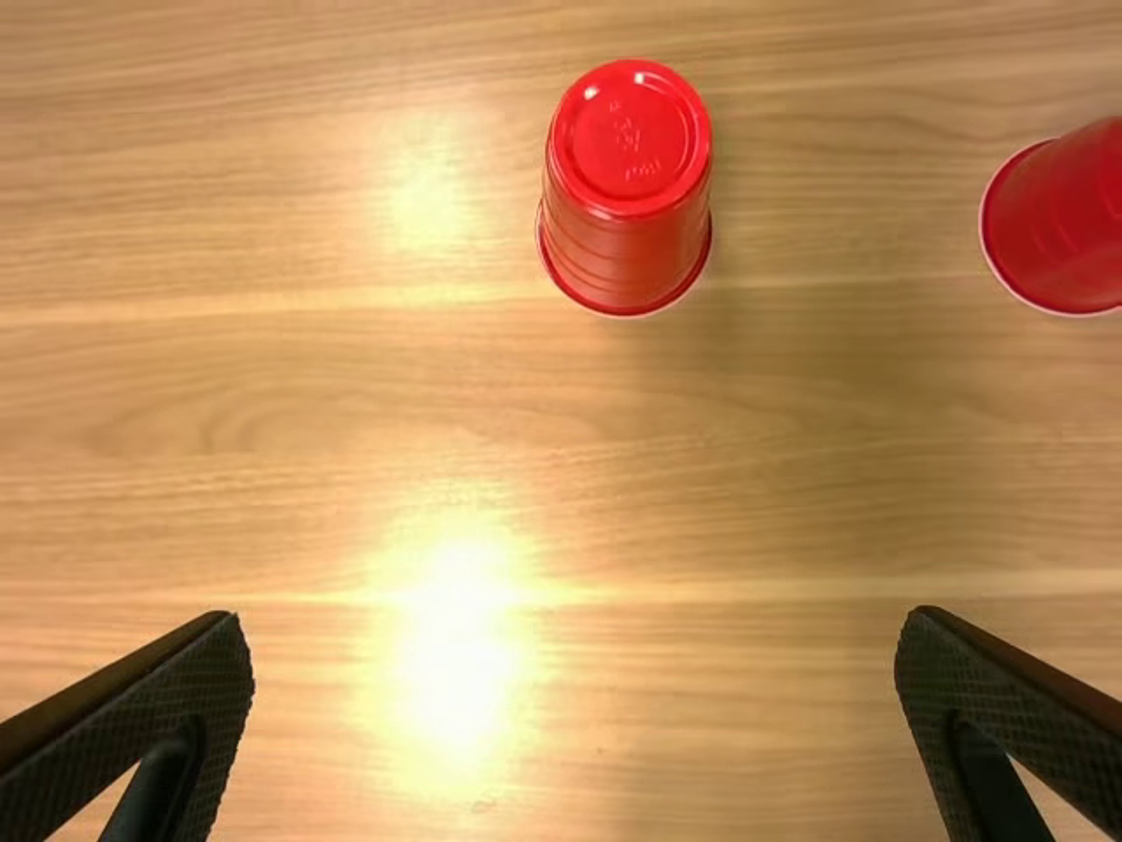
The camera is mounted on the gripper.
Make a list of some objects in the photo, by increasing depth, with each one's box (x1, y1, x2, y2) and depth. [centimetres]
- red plastic cup: [536, 60, 712, 316], 26.3 cm
- red plastic cup: [980, 118, 1122, 316], 31.9 cm

